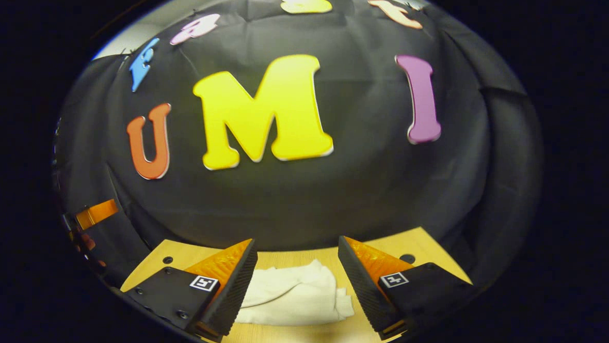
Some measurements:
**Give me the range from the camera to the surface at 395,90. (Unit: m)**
0.363 m.

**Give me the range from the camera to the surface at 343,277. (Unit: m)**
0.367 m.

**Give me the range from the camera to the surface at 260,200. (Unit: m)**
0.450 m.

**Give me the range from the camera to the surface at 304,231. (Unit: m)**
0.480 m.

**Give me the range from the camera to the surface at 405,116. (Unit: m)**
0.381 m.

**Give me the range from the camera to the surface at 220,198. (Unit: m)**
0.451 m.

